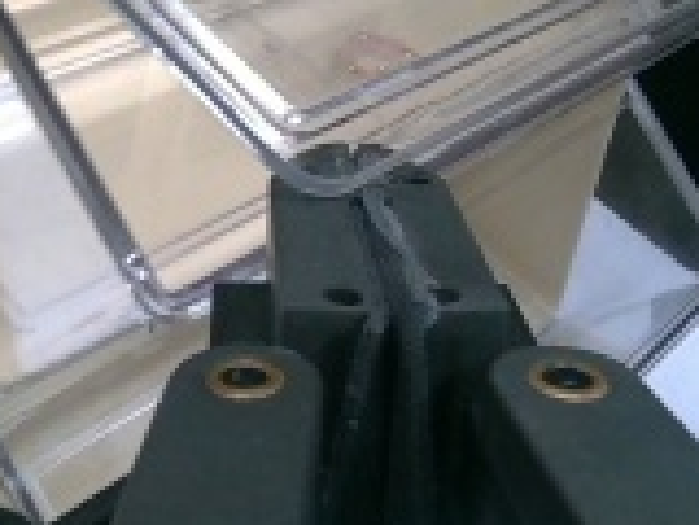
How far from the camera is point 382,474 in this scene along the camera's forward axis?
0.290 ft

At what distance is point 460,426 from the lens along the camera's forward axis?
0.276 ft

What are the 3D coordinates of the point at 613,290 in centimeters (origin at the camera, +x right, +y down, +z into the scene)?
(10.8, 1.1, 39.8)

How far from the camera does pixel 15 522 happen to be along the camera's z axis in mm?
63

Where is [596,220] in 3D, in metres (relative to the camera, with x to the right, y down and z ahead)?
(0.099, -0.017, 0.389)

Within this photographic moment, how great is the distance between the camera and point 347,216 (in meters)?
0.106

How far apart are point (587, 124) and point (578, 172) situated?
0.076 ft

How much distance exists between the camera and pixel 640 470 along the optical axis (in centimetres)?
6.6

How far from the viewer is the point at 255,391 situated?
0.248 ft

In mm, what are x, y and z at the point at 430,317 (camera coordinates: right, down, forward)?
(7, 5, 85)

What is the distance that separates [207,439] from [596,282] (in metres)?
0.352

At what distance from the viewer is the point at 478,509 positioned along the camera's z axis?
82 millimetres

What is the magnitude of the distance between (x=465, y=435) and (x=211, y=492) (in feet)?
0.091

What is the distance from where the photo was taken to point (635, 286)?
0.390 metres

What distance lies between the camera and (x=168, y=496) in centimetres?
6.3

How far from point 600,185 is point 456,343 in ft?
1.013

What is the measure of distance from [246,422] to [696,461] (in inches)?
1.26

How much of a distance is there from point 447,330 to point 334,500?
0.018m
